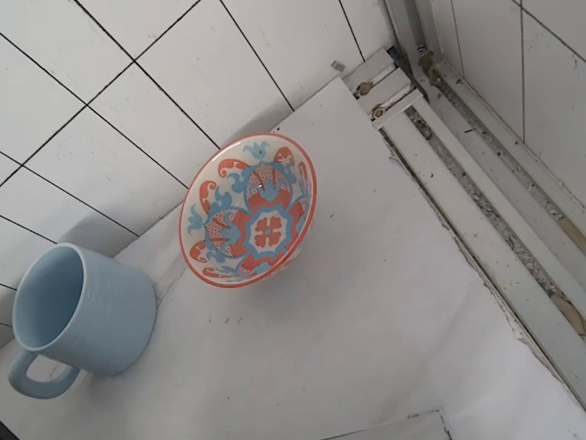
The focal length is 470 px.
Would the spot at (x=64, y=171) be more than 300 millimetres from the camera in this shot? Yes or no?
yes
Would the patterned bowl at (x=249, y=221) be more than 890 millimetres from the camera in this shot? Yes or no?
no
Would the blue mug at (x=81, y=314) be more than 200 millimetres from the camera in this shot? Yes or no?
yes
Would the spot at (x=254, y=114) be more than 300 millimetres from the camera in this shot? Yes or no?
yes
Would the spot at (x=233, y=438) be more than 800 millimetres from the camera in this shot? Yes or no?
no
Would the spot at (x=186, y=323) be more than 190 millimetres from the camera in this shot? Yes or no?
yes
